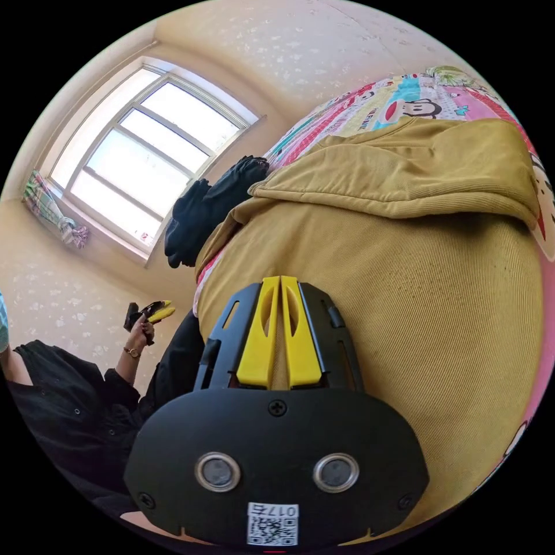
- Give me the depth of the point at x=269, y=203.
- 341 millimeters
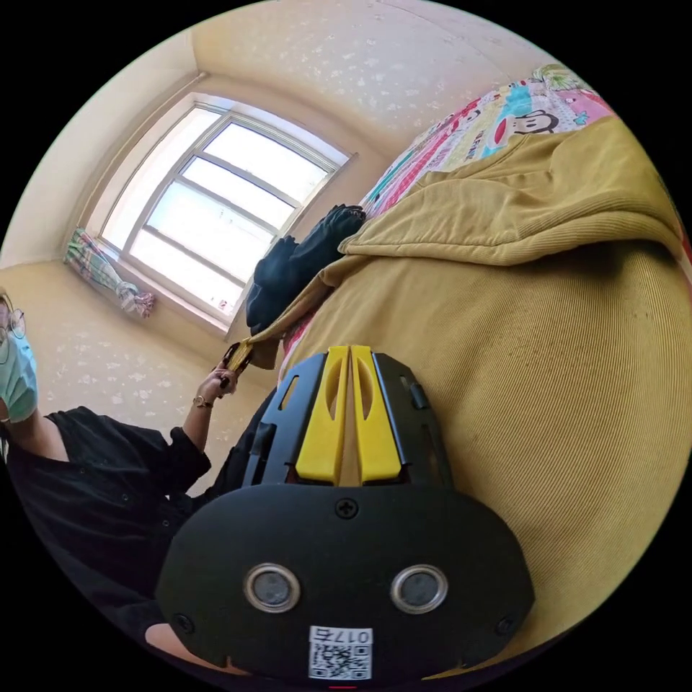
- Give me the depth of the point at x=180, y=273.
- 1663 millimeters
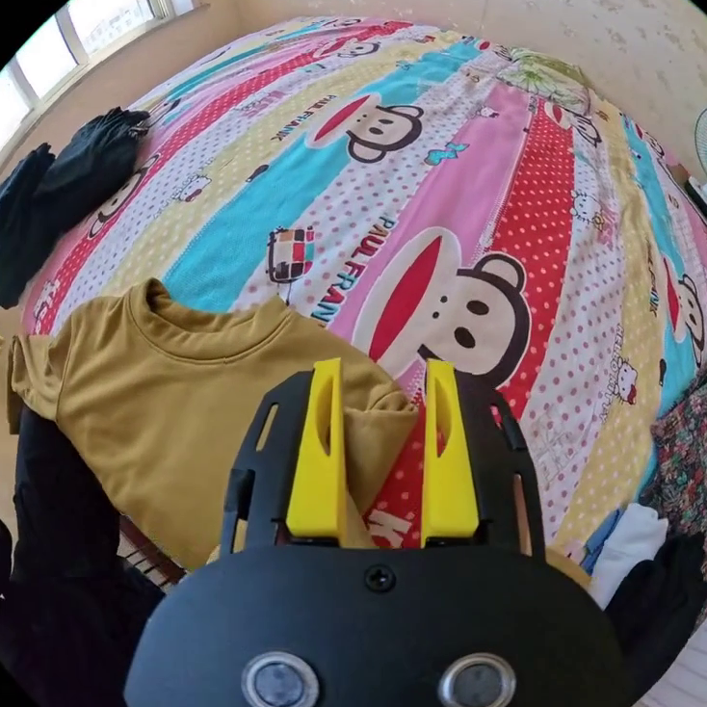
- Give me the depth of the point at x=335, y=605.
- 38 millimeters
